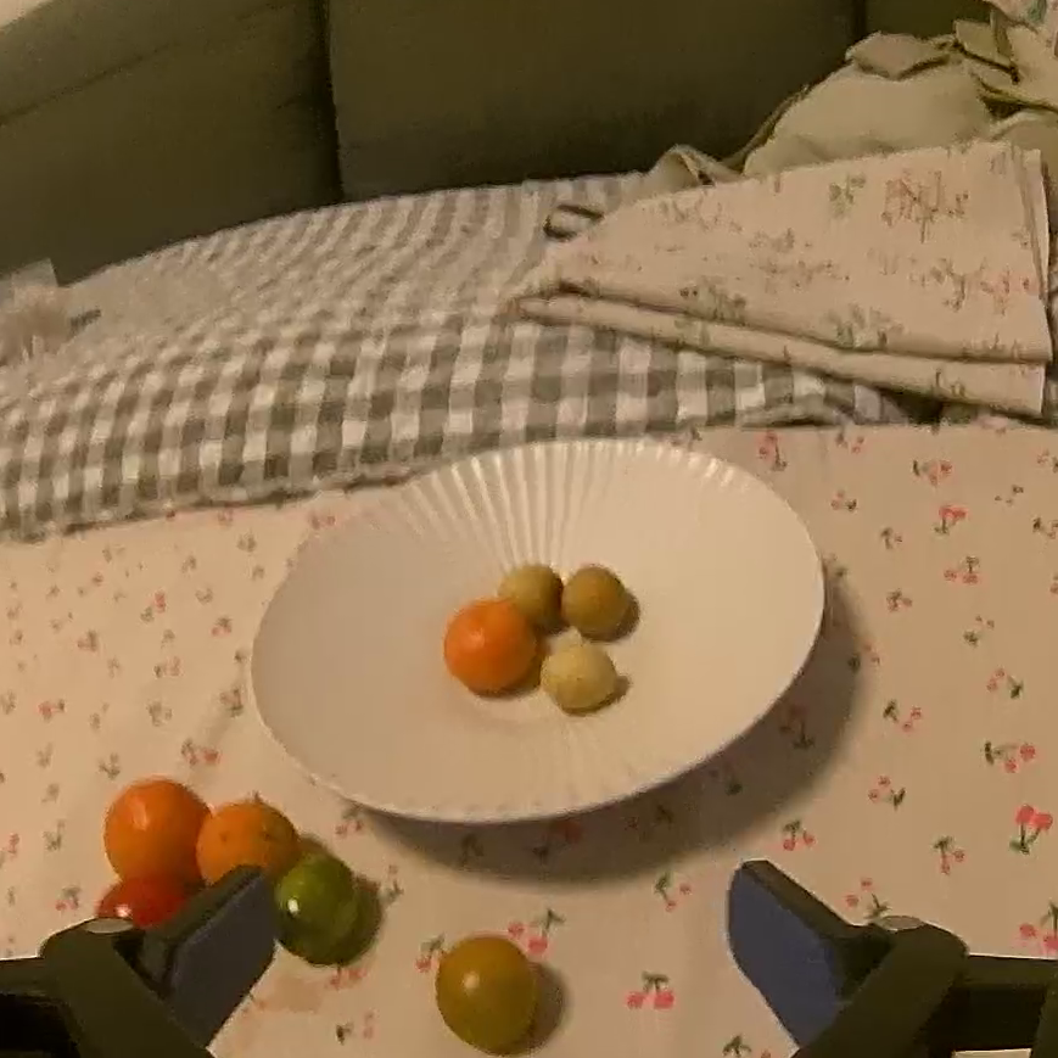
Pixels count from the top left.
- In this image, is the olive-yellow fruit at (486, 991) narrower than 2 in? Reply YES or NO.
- YES.
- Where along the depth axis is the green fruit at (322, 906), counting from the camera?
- Roughly 27.1 cm.
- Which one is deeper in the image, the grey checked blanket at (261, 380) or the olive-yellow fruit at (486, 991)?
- The grey checked blanket.
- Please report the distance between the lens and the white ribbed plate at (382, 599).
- Roughly 37.8 cm.
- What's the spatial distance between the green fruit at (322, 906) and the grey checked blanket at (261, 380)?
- Roughly 36.2 cm.
